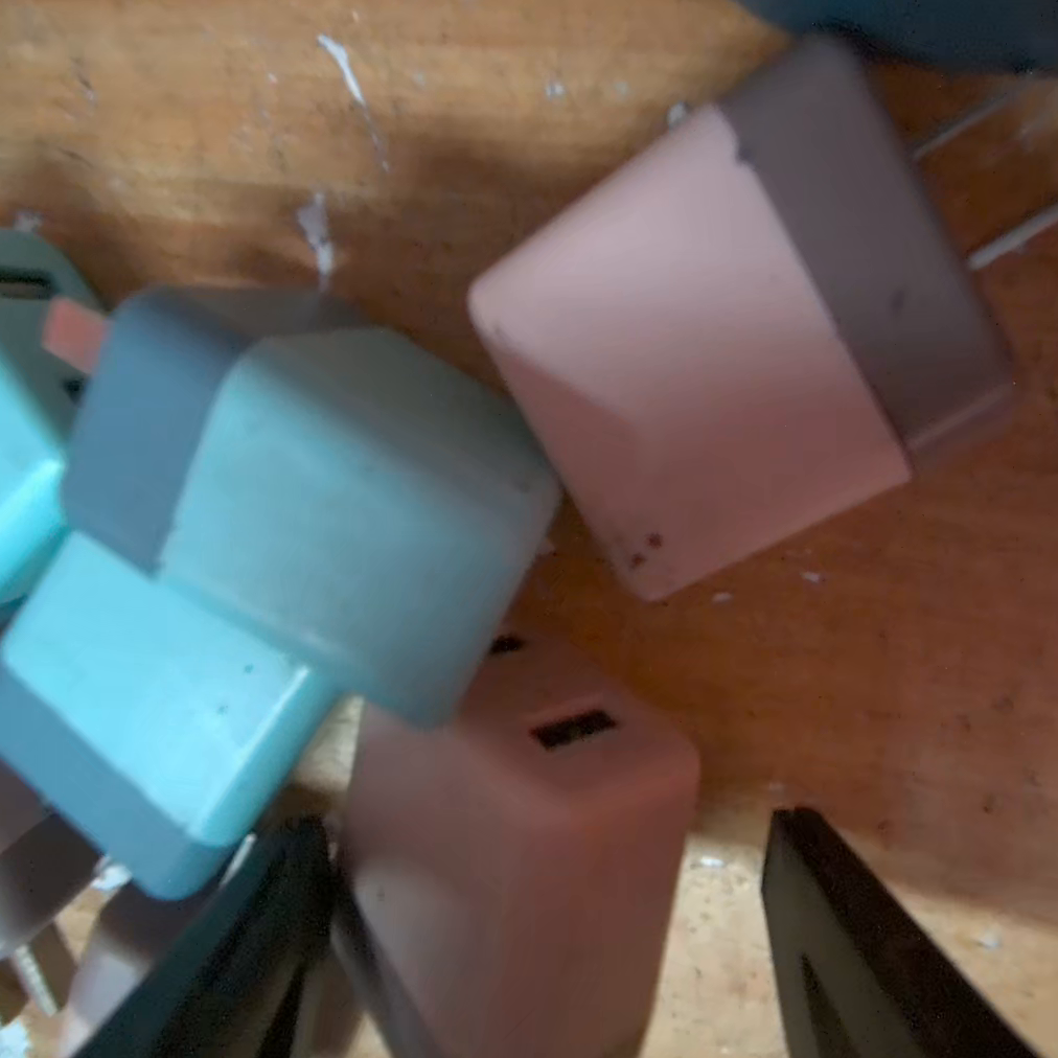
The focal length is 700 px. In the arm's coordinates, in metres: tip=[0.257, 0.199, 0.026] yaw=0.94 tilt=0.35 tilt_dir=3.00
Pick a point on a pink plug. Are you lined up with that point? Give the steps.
Pink plug: at (520, 872)
Going straight down, the gripper lands at: (551, 852)
Error right in the picture: about 0.000 m
Error up in the picture: about 0.014 m, after correcting for the viewing angle (in raw pixels, the point is below the landing spot)
Picture right, in the arm's axes = (cos(yaw), sin(yaw)) = (cos(0.94), sin(0.94)) = (0.590, 0.808)
Picture up, in the arm's axes = (-sin(yaw), cos(yaw)) = (-0.808, 0.590)
Move = error right * picture right + error up * picture up = 0.000 * (0.590, 0.808) + 0.014 * (-0.808, 0.590) = (-0.011, 0.008) m
Goal = tip + move = (0.257, 0.199) + (-0.011, 0.008) = (0.246, 0.207) m
Distance to move = sqrt((-0.011)^2 + 0.008^2) = 0.014 m
Lined up (within 0.02 m)? 0.014 < 0.02, so yes
